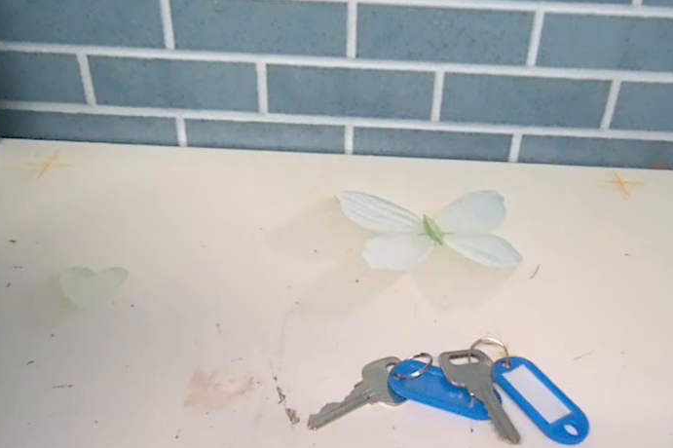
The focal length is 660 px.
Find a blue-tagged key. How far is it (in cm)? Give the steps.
Location: (519, 380)
Endpoints: (500, 360), (581, 441)
Span in pixels = sqrt((581 - 500)**2 + (441 - 360)**2) = 115 px
Actual span ~ 4.7 cm
Depth = focal length * actual span / span in pixels = 660 * 4.7 / 115 = 27.0 cm
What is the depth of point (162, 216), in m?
0.390
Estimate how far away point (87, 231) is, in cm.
37.3
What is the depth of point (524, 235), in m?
0.393
